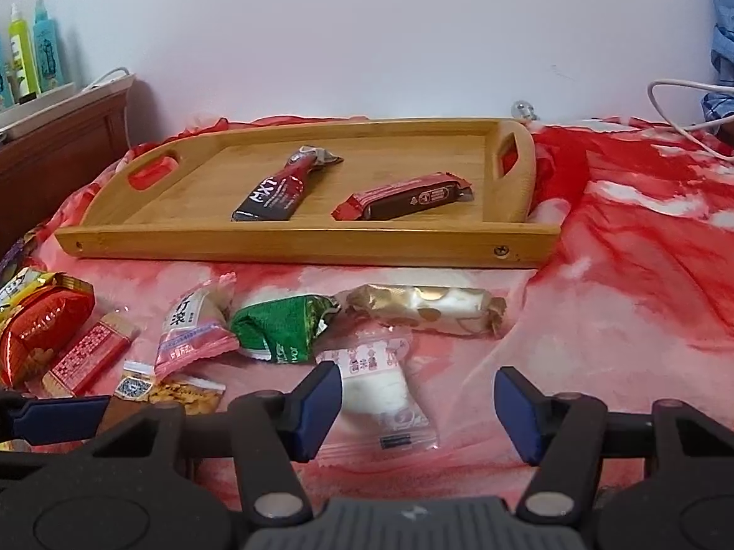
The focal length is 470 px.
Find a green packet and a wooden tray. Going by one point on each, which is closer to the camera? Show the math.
Green packet: pixel (277, 331), depth ≈ 19.7 cm
Wooden tray: pixel (191, 196), depth ≈ 36.6 cm
Depths: 19.7 < 36.6
Closer to the camera: green packet
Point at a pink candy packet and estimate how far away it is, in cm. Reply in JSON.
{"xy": [195, 328], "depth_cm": 19.8}
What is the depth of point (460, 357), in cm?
20.0
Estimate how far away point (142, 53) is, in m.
0.638
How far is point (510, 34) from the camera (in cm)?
59.5
